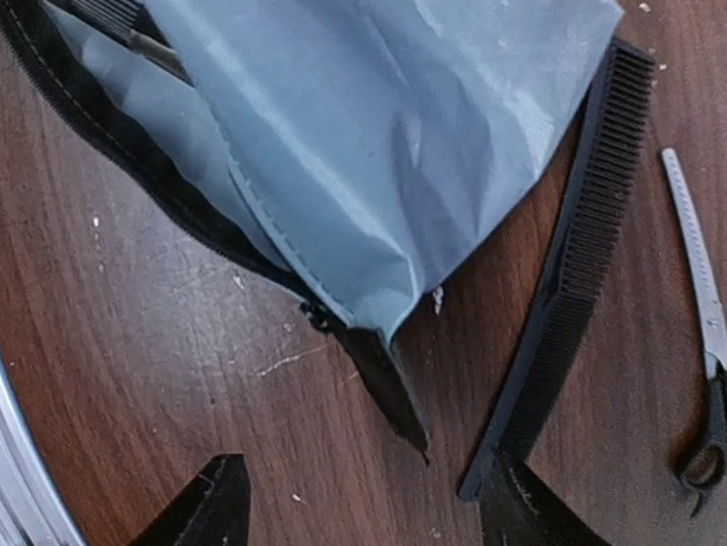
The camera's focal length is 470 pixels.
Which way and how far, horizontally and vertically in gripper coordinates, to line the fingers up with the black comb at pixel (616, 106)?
right by 3.3 inches / up by 2.7 inches
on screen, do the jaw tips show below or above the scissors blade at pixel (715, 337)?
below
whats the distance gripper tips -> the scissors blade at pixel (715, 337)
about 5.7 inches
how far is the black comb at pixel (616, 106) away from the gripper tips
about 5.2 inches
